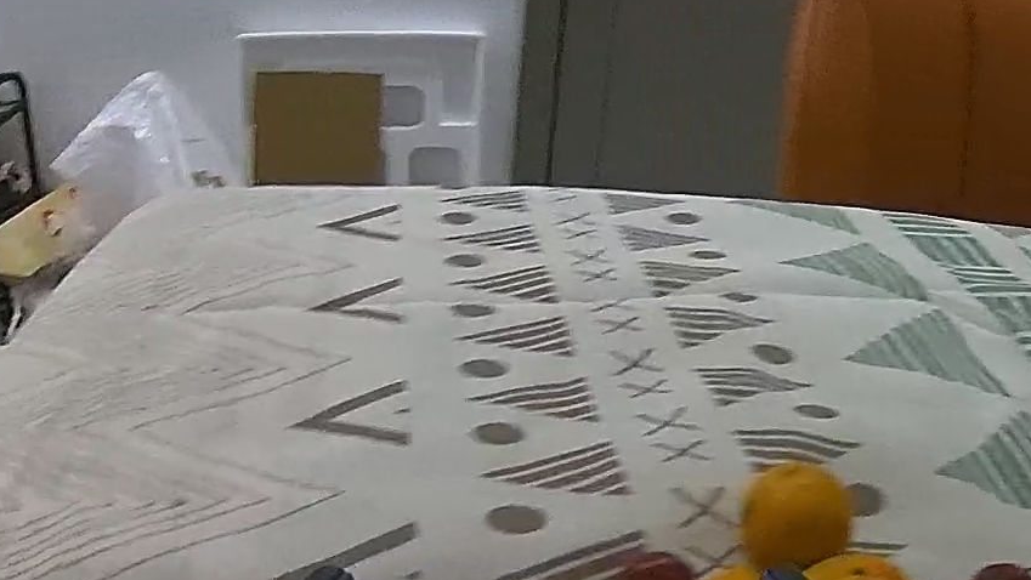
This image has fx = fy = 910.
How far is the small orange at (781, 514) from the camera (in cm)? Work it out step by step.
Physical size ≈ 3.4 cm
Opposite edges: (742, 517), (850, 511)
Size in the image = √((850 − 742)² + (517 − 511)²) = 108 px
Depth = focal length × physical size / size in the image = 910 × 3.4 / 108 = 28.6 cm
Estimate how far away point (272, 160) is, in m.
1.631
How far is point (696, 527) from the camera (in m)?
0.290
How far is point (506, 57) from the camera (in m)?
1.633
